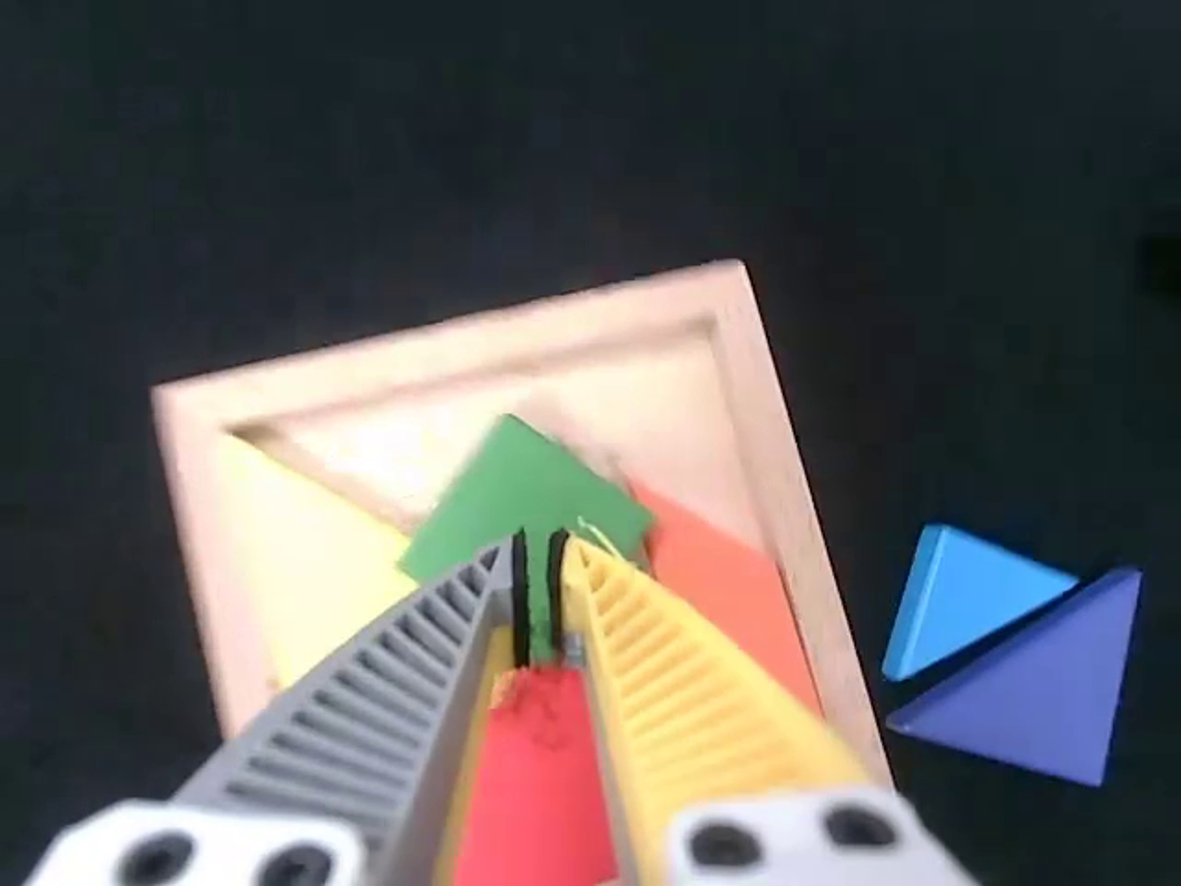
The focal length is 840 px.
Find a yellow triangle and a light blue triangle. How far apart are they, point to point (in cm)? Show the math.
Yellow triangle: pixel (318, 558), depth ≈ 16.5 cm
Light blue triangle: pixel (969, 586), depth ≈ 18.1 cm
Gap in the image plane ≈ 13.5 cm
Depth gap = 18.1 - 16.5 = 1.6 cm
Distance = sqrt(gap in the image plane^2 + depth gap^2) = sqrt(13.5^2 + 1.6^2) = 13.6 cm
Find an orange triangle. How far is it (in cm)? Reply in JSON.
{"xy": [703, 563], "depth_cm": 17.4}
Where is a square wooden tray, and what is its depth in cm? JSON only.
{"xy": [657, 364], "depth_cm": 18.4}
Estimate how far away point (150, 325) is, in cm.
16.9
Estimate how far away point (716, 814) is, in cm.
7.5
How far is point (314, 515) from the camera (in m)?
0.166
